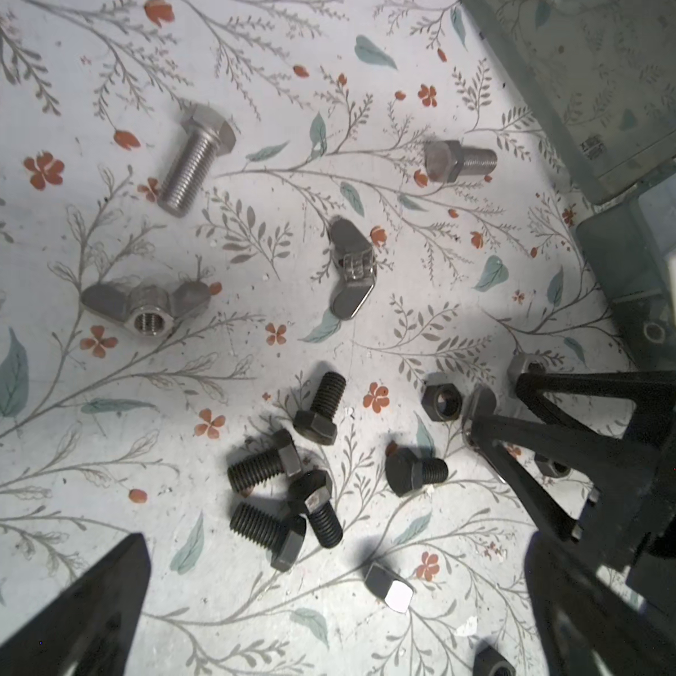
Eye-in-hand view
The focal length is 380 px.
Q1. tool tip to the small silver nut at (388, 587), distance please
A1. 11.6 cm

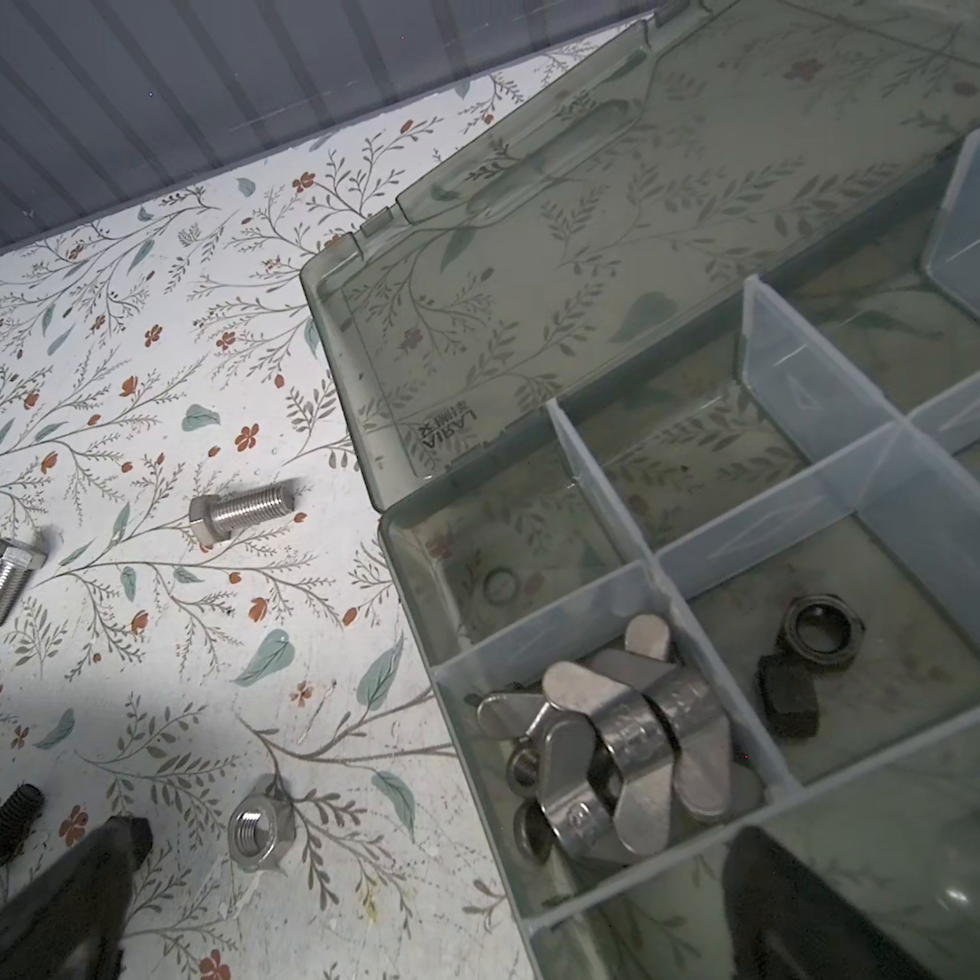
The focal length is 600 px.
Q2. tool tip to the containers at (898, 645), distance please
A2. 17.5 cm

